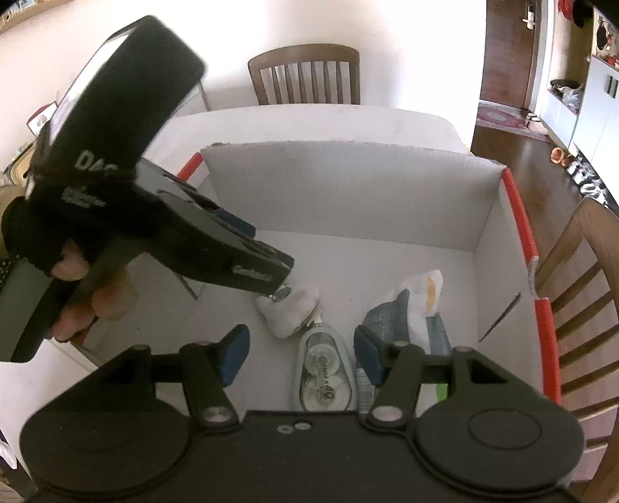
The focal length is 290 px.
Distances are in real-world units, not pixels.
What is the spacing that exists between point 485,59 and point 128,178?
2959 millimetres

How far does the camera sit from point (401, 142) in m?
0.403

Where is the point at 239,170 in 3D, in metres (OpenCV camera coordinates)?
(-0.062, -0.090, 0.261)

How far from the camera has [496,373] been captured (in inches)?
2.64

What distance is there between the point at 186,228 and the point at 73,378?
11.73 inches

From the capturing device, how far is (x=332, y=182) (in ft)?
0.816

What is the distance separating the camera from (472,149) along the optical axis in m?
1.641

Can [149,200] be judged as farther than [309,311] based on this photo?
No

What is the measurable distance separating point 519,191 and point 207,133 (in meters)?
1.750

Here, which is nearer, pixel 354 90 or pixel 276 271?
pixel 276 271

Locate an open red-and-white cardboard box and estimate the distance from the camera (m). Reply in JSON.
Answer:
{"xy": [348, 194], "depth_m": 0.254}

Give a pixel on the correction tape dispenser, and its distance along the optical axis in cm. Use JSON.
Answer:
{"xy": [323, 375], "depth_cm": 19.9}

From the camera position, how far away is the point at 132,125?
0.075 metres

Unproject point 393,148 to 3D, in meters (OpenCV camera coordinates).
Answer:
(0.070, -0.090, 0.205)

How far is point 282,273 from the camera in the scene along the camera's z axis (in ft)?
0.496

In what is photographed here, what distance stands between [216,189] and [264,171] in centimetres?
6.2

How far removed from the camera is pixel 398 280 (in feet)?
0.839

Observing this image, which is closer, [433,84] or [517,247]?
[517,247]

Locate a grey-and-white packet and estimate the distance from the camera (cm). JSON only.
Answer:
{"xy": [410, 310], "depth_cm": 17.1}

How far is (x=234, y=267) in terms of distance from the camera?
12.6cm
